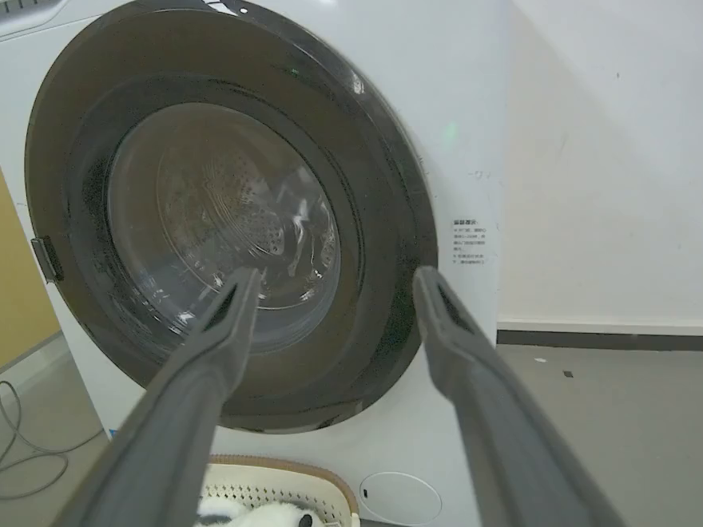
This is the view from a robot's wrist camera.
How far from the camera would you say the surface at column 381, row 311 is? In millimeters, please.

393

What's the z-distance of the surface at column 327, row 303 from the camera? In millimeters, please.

444

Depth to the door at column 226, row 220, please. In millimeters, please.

477

